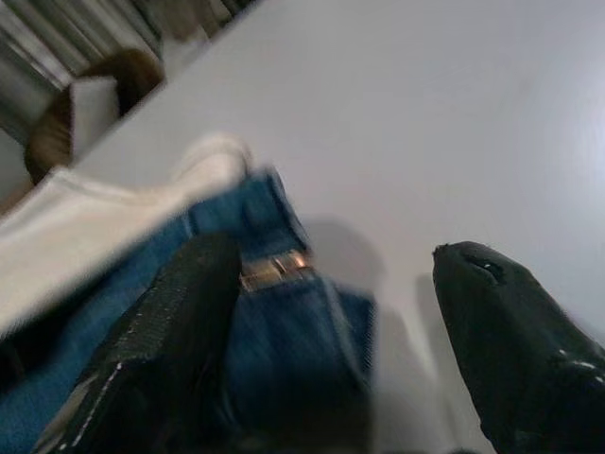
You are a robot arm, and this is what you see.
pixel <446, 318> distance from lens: 95 millimetres.
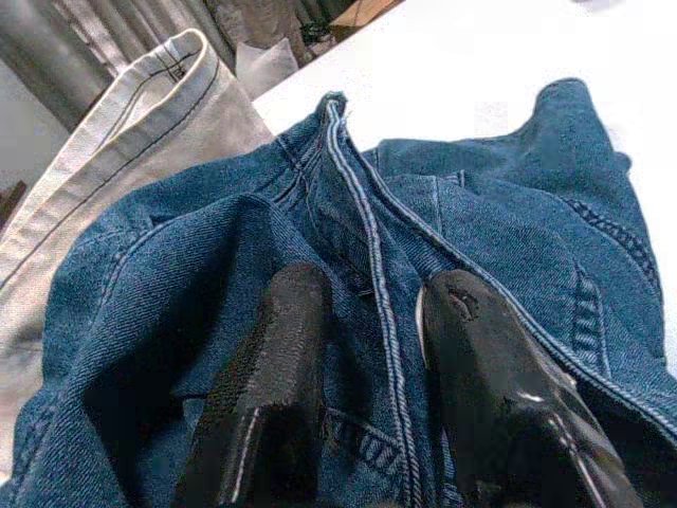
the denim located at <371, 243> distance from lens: 101 millimetres.
